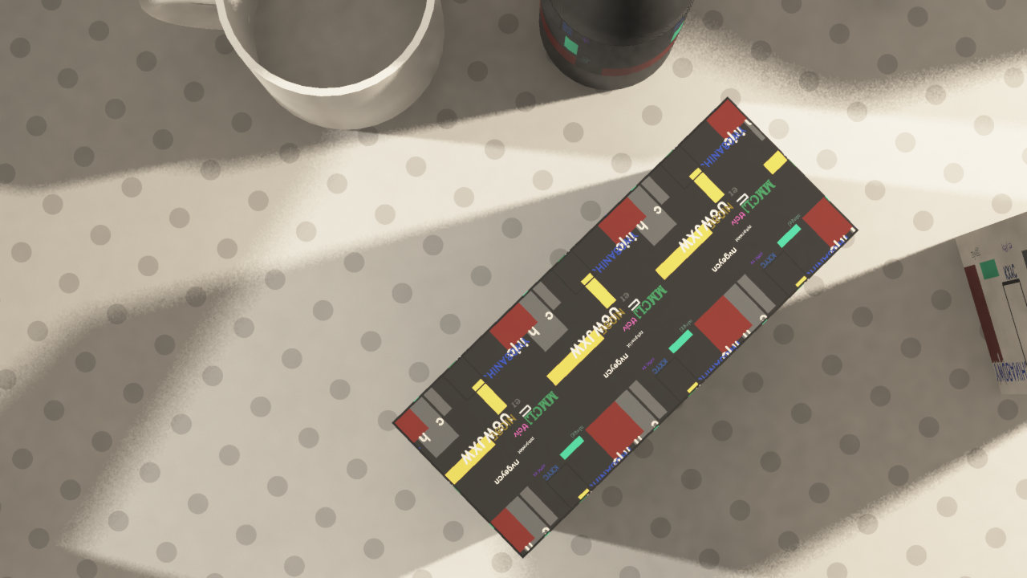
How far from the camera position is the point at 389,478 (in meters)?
0.90

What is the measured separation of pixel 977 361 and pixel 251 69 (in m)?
0.33

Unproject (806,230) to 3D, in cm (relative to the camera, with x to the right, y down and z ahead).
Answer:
(9.8, -2.0, 70.8)

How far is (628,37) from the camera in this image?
0.78 metres

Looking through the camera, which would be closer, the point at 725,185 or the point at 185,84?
the point at 725,185

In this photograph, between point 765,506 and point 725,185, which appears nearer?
point 725,185

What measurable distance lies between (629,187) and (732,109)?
0.657 ft

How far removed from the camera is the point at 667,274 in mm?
707

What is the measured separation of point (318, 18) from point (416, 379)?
6.33 inches

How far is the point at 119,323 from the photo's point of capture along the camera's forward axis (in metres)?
0.91

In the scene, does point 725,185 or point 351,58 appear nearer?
point 725,185

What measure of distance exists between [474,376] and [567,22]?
160mm

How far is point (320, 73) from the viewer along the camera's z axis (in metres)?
0.91

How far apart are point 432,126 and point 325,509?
17.0 cm

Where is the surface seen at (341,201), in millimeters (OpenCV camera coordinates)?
(-74, -37, 908)

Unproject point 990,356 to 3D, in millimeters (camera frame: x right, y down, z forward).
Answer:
(204, 29, 903)

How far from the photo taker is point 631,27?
767mm

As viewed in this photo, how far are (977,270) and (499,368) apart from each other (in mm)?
268

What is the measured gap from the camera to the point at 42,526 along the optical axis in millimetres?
901

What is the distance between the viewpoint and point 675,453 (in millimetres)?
902

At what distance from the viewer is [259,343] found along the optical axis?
905 mm
